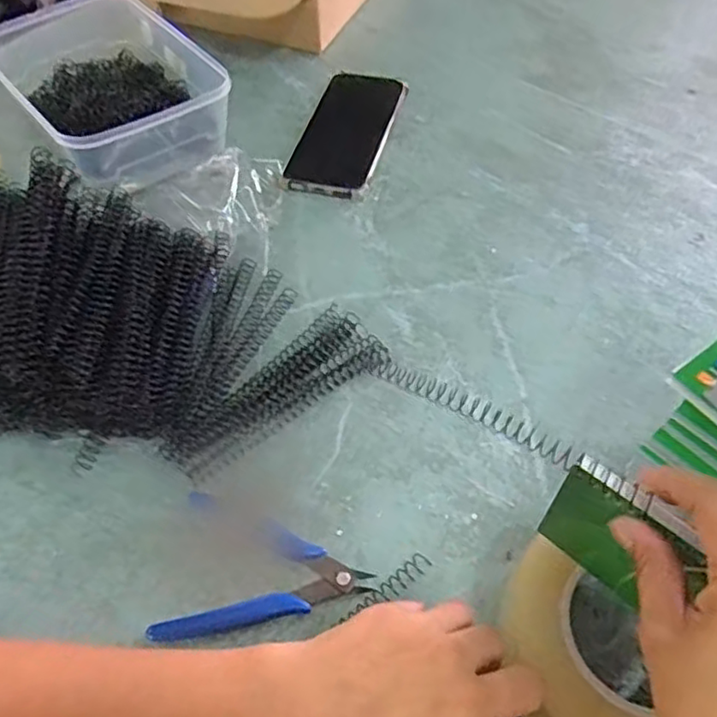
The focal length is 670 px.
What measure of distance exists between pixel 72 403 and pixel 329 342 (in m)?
0.179

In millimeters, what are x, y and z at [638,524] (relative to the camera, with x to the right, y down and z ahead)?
(118, 70, 280)

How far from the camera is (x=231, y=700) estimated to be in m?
0.263

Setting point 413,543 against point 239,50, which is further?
point 239,50

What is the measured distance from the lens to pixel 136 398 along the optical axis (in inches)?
17.02

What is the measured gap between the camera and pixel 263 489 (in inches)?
17.05

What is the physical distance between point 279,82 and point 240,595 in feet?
1.709

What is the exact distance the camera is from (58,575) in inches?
15.84

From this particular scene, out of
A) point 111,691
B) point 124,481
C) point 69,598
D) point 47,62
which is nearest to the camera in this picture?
point 111,691

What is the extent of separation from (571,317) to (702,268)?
12.5 cm

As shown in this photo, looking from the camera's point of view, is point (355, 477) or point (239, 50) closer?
point (355, 477)

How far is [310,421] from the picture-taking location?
46.0 cm

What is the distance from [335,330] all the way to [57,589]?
0.249 m

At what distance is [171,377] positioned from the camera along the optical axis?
453mm

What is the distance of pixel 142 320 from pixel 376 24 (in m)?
0.498

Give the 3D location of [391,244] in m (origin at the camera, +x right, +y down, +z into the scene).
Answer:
(0.028, -0.096, 0.561)

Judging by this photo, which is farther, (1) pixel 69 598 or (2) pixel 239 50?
(2) pixel 239 50

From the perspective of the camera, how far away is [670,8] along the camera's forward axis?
76.3 cm

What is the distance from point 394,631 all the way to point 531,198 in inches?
16.44

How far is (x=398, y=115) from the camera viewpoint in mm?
657

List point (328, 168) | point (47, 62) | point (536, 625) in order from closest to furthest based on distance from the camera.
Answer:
point (536, 625) → point (328, 168) → point (47, 62)

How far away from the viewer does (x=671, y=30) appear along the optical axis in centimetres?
73.6

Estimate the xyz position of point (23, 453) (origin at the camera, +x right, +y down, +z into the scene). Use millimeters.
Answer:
(-221, 63, 440)
